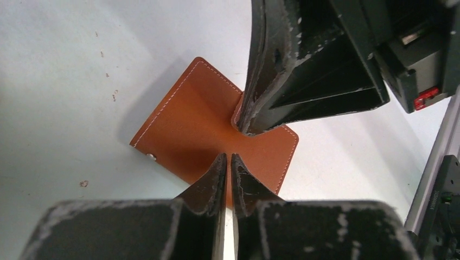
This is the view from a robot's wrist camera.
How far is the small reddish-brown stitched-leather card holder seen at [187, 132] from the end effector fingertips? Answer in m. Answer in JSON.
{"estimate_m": 0.034}
